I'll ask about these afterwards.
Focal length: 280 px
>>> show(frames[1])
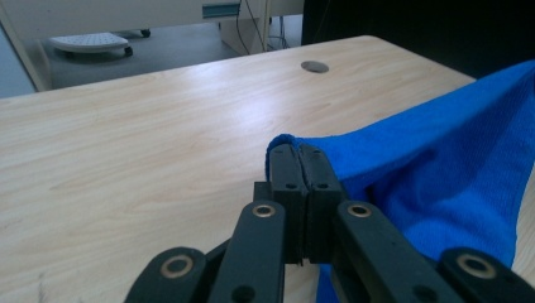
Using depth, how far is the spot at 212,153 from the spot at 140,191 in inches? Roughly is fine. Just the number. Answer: 3
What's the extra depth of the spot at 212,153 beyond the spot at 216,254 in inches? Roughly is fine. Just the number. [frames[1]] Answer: 9
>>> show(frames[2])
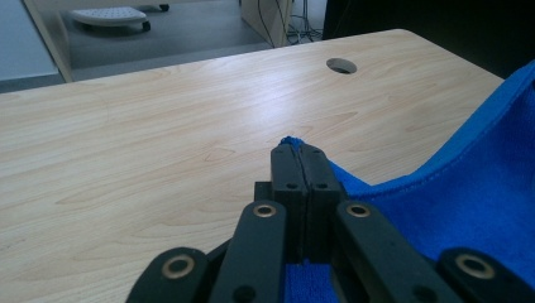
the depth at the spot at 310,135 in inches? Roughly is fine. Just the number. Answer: 12
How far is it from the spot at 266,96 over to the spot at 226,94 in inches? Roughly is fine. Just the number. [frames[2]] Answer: 2
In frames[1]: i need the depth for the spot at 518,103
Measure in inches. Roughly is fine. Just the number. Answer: 8
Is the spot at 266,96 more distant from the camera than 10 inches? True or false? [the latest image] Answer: True
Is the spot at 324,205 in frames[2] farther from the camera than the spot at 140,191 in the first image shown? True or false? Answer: False
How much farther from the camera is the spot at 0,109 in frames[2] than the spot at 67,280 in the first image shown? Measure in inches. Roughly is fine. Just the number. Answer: 4
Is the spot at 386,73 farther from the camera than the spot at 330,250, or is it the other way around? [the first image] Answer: spot at 386,73
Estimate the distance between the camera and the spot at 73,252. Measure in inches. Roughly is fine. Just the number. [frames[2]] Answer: 8
